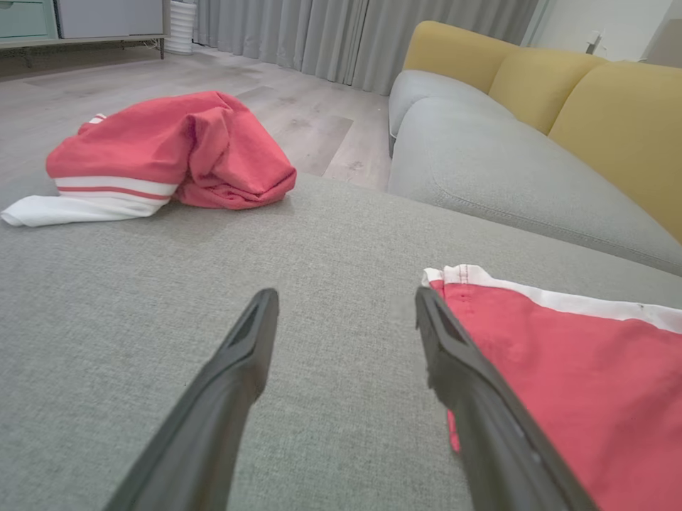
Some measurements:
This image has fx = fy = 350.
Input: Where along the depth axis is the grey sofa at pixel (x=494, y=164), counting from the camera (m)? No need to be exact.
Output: Estimated at 0.71 m.
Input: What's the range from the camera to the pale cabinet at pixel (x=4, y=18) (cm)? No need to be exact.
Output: The pale cabinet at pixel (x=4, y=18) sits about 143 cm away.
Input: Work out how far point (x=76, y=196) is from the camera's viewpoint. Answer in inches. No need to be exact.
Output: That's 10 in.
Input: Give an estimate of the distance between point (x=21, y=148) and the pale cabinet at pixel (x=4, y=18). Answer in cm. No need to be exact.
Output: Close to 87 cm.
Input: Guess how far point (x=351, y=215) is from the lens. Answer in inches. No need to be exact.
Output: Estimated at 14 in.
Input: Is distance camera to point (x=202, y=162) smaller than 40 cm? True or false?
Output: True
